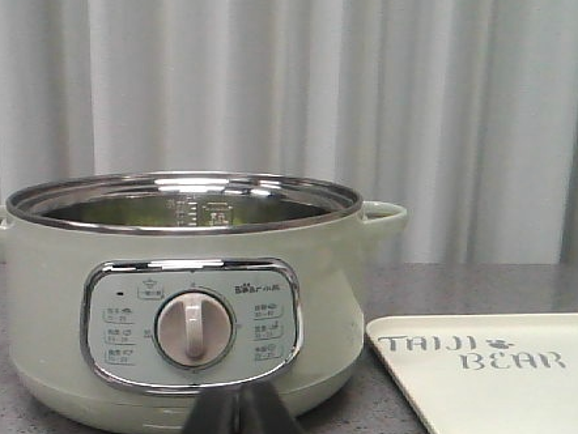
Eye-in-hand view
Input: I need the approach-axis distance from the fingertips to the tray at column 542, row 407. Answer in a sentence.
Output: The gripper's remaining advance to be level with the tray at column 542, row 407 is 0.26 metres.
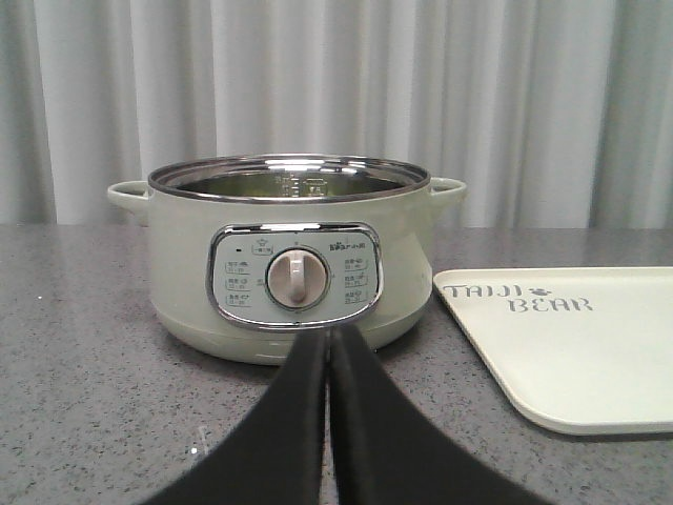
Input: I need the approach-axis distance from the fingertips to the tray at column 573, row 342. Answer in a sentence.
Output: The gripper's remaining advance to be level with the tray at column 573, row 342 is 0.26 metres.
